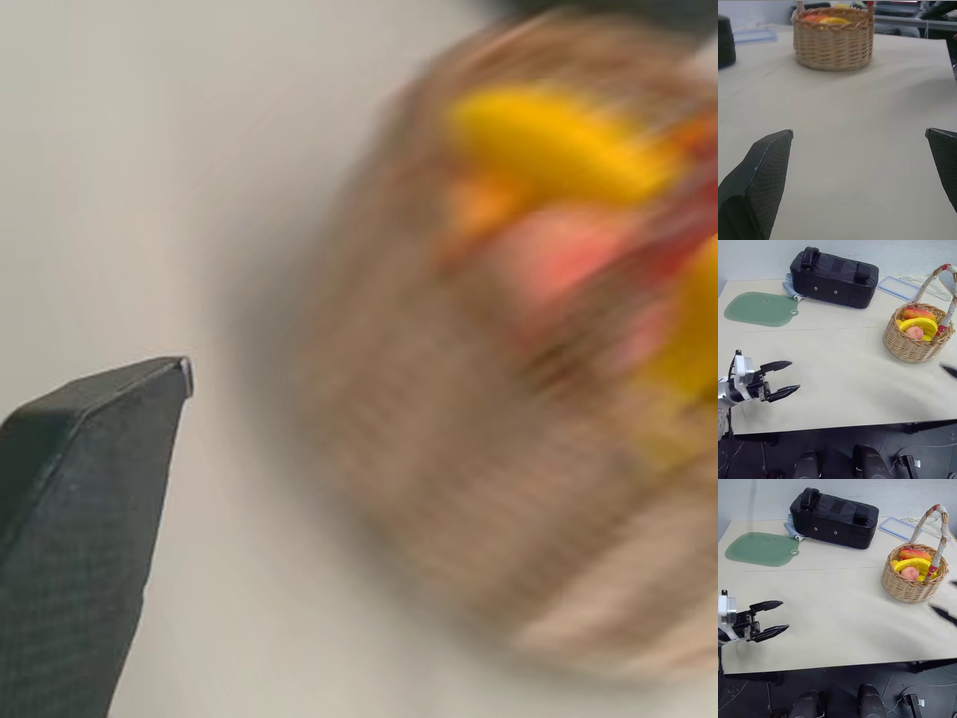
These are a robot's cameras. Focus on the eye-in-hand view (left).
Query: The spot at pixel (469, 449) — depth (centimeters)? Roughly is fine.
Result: approx. 20 centimeters
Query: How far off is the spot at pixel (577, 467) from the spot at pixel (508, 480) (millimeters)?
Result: approx. 20 millimeters
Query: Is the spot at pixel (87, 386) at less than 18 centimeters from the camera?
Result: yep
